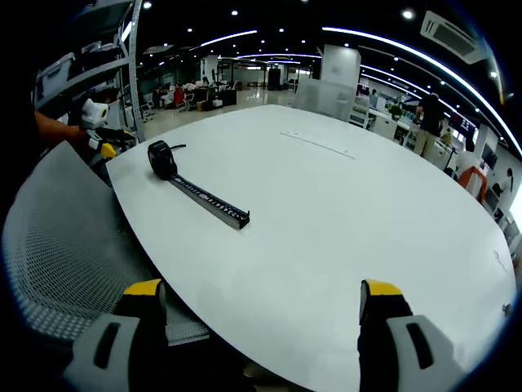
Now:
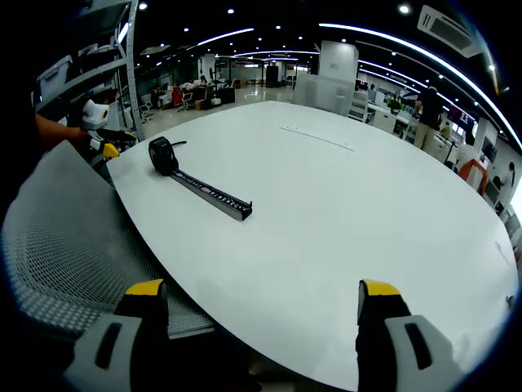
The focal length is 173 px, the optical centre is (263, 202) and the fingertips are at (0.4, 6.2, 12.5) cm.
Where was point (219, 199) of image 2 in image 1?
[217, 207]
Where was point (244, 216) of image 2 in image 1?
[241, 225]
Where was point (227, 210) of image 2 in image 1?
[225, 218]
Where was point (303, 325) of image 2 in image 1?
[299, 332]
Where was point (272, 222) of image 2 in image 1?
[270, 231]
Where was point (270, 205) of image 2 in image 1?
[268, 212]
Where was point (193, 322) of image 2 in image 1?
[189, 330]
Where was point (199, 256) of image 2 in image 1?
[196, 264]
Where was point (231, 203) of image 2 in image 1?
[228, 212]
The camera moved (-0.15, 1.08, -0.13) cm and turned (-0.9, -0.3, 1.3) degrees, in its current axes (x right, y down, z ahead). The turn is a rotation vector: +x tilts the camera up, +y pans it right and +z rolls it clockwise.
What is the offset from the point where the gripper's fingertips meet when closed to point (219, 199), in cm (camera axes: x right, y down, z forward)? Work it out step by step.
Same point in image 1: (217, 207)
Lens distortion: small
Corrected for the turn = (217, 207) rotated by (0.9, 0.3, -1.3) degrees = (218, 205)
Disparity in y = 205 - 199 = 6 px, too small to triangulate
Depth: about 29.2 cm
Right of the camera: about -7.6 cm
Down from the camera: about -0.5 cm
Offset = (right, down, depth) - fingertips = (-7.6, -0.5, 29.2) - (0.4, 6.2, 12.5) = (-8.0, -6.7, 16.7) cm
Would closing now pinch that exact spot? no
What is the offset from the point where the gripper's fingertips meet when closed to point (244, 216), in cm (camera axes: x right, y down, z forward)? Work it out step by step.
Same point in image 1: (241, 225)
Lens distortion: small
Corrected for the turn = (241, 225) rotated by (0.9, 0.3, -1.3) degrees = (242, 223)
Disparity in y = 223 - 216 = 7 px, too small to triangulate
Depth: about 27.2 cm
Right of the camera = (x - centre x) * depth / focal length = (244 - 263) * 27.2 / 173 = -3.0 cm
Down from the camera = (y - centre y) * depth / focal length = (216 - 202) * 27.2 / 173 = 2.2 cm
Offset = (right, down, depth) - fingertips = (-3.0, 2.2, 27.2) - (0.4, 6.2, 12.5) = (-3.4, -4.0, 14.7) cm
Would closing now pinch that exact spot? no
